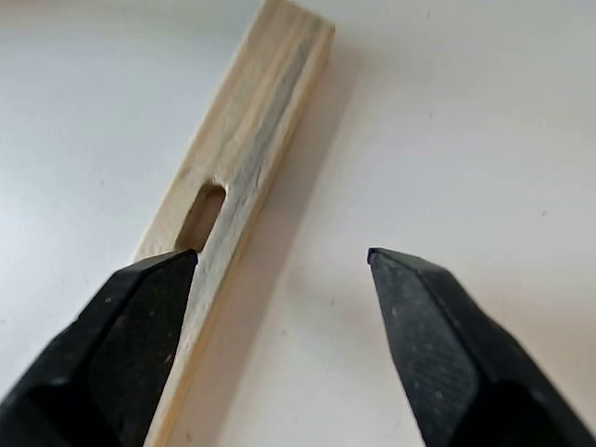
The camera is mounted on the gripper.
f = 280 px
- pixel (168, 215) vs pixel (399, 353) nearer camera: pixel (399, 353)
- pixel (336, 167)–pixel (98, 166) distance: 11 centimetres
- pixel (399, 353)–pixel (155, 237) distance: 10 centimetres
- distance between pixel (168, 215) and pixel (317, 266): 7 centimetres
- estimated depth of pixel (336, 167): 14 centimetres
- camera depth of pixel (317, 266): 13 centimetres
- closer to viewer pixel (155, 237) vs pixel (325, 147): pixel (155, 237)
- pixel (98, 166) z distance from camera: 13 centimetres
